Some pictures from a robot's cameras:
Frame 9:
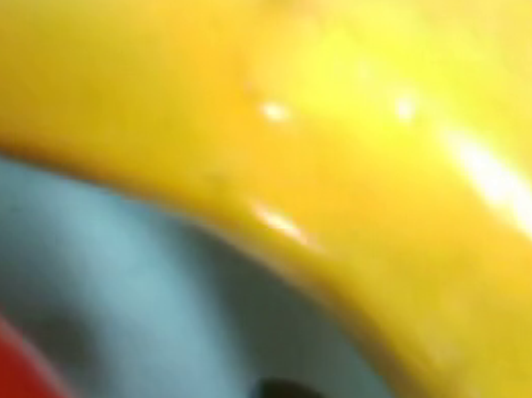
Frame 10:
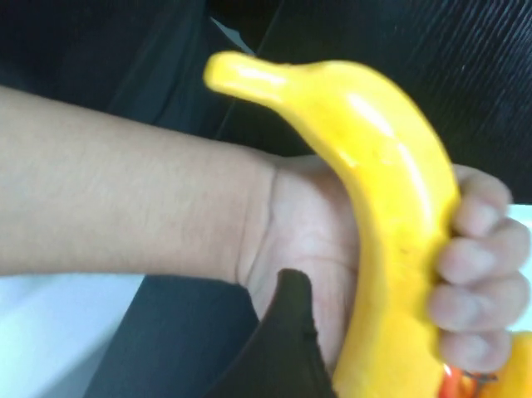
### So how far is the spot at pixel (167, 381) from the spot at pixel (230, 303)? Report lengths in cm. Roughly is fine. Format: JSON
{"answer_cm": 11}

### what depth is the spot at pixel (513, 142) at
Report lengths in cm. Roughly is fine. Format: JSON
{"answer_cm": 33}

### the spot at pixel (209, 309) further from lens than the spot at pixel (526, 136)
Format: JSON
{"answer": true}

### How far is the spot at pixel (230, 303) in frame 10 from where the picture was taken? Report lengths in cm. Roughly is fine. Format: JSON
{"answer_cm": 45}

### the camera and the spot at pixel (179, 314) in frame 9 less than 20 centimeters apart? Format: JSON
{"answer": true}

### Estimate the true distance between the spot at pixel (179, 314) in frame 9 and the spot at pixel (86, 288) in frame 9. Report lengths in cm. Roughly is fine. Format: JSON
{"answer_cm": 1}

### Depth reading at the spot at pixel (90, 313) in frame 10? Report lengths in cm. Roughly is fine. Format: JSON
{"answer_cm": 49}

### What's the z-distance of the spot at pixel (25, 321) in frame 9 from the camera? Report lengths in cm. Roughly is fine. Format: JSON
{"answer_cm": 14}

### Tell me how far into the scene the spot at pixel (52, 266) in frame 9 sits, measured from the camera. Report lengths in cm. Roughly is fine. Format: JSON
{"answer_cm": 14}

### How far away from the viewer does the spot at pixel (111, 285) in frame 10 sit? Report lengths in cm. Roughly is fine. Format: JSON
{"answer_cm": 48}

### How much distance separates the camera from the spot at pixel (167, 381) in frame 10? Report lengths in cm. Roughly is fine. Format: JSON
{"answer_cm": 49}

